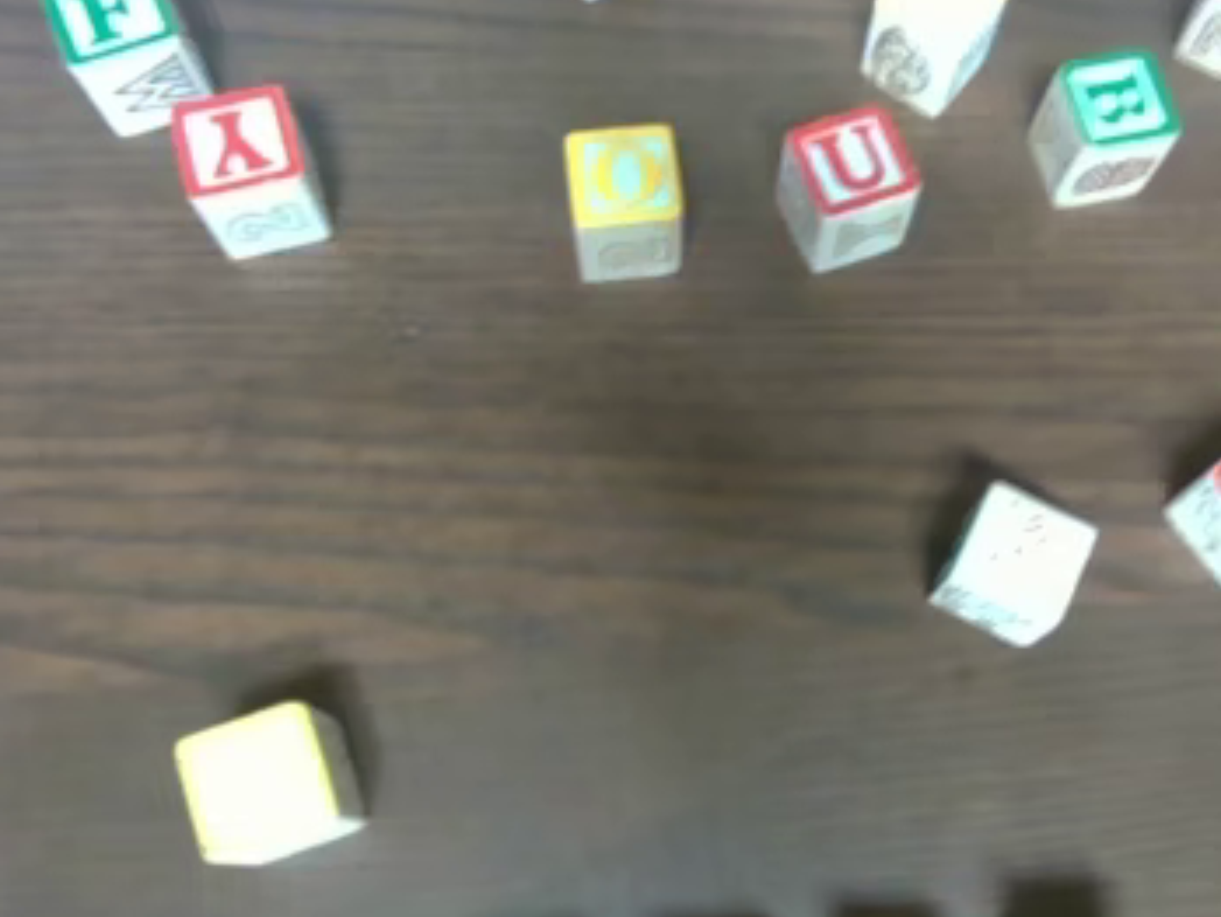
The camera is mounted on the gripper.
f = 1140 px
distance between the yellow-faced cube at pixel [264, 768] and the yellow block at pixel [620, 166] (mm): 179
the green-lettered cube at pixel [1103, 127] width across (mm): 42
the yellow block at pixel [620, 166] width estimate (mm): 29
the yellow-faced cube at pixel [264, 768] z-depth (mm): 263
